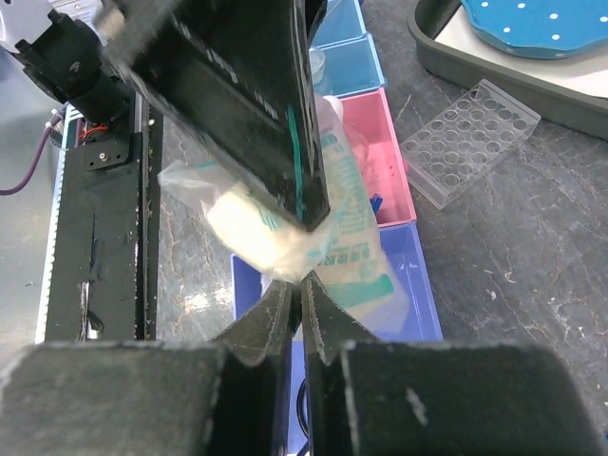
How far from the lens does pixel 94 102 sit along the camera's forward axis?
0.490 m

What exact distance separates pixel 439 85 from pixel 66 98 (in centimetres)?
47.1

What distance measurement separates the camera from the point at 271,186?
12.9 cm

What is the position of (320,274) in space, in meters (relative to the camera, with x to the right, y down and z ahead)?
(0.007, 0.018, 0.145)

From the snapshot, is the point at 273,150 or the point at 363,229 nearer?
the point at 273,150

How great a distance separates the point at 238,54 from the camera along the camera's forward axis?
0.413 feet

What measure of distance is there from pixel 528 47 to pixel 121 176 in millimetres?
504

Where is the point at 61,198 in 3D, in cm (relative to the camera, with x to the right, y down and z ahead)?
(-32.7, -4.2, 49.9)

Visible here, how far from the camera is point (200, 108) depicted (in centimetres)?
12.5

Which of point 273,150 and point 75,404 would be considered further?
point 273,150

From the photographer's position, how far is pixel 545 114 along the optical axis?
15.46 inches

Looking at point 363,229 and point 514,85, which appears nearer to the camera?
point 363,229

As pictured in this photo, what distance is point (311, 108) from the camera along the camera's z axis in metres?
0.131

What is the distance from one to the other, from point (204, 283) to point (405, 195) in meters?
0.236

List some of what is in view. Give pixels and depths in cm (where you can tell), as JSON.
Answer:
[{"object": "clear welled tray", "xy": [470, 138]}, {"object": "packet", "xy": [351, 237], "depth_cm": 15.3}]

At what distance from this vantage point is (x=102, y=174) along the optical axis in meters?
0.501

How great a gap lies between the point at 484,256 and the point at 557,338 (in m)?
0.093

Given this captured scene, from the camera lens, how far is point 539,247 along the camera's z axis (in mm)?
361
